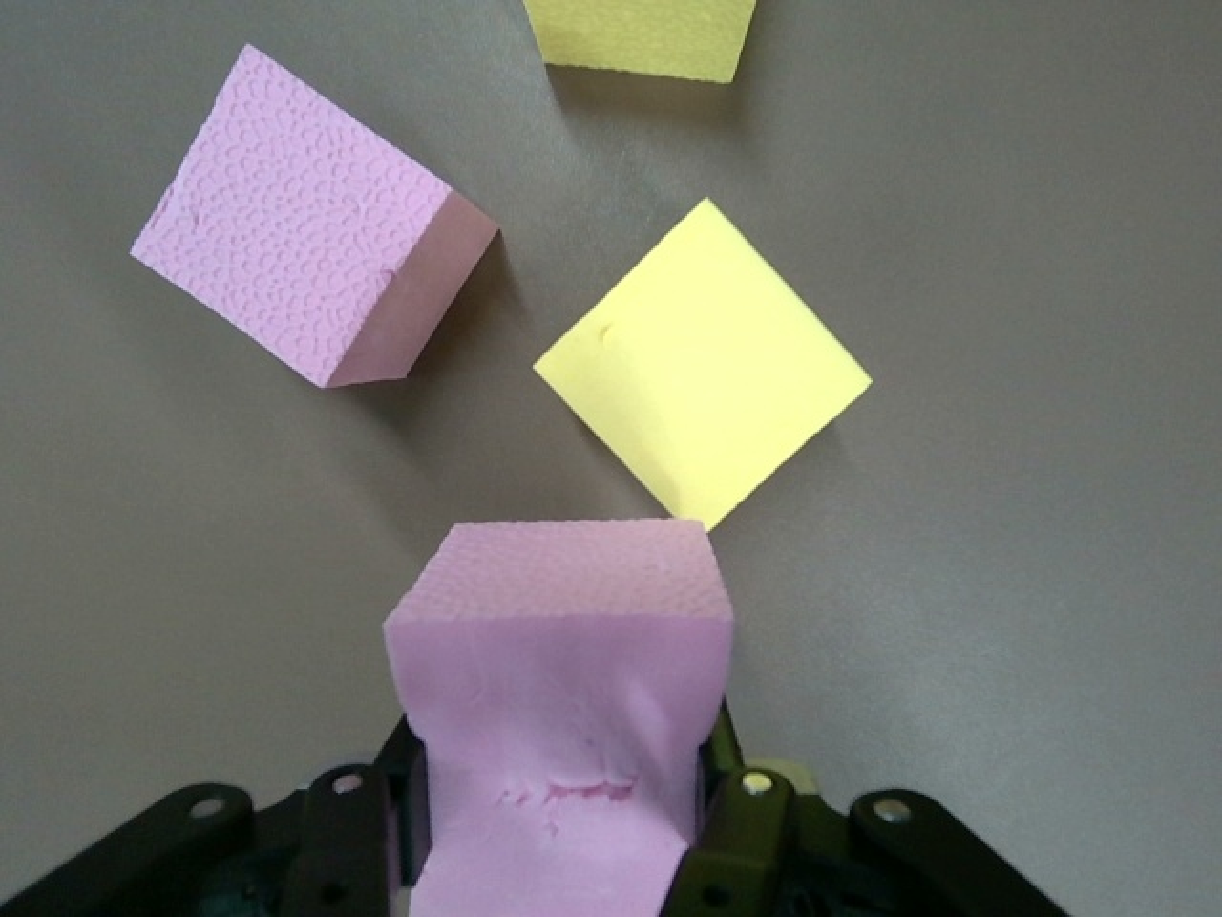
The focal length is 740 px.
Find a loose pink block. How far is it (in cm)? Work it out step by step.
Position in the image: (308, 214)
Edges: (241, 329), (378, 136)
Apparent span = √((378 − 241)² + (329 − 136)²) = 237 px
Physical span ≈ 5.9 cm
Distance = focal length × physical span ÷ apparent span = 740 × 5.9 ÷ 237 = 18.4 cm
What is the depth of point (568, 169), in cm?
23.7
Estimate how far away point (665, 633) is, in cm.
12.1
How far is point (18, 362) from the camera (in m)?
0.252
